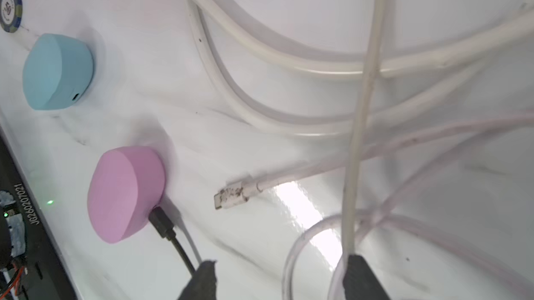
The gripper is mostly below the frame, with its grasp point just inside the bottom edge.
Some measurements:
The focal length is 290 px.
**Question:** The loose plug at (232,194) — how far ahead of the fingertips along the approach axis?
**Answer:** 5.9 cm or so.

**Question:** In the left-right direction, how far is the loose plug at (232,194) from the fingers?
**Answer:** Something like 2.2 cm left.

